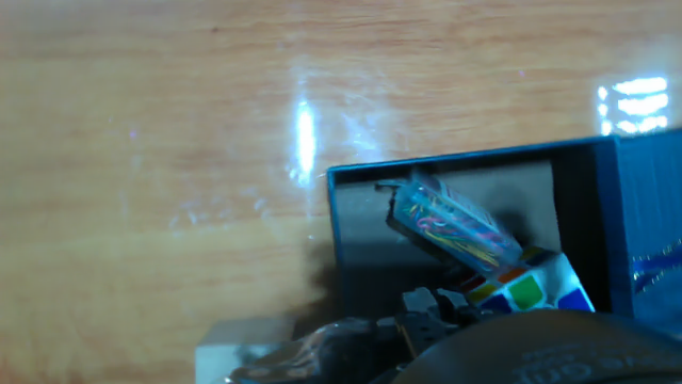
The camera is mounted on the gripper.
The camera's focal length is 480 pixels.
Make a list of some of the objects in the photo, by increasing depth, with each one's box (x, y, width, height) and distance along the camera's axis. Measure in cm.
blue box: [327, 130, 355, 202], 24.1 cm
rubik's cube: [460, 247, 135, 66], 25.2 cm
clear plastic packet: [392, 172, 131, 106], 25.6 cm

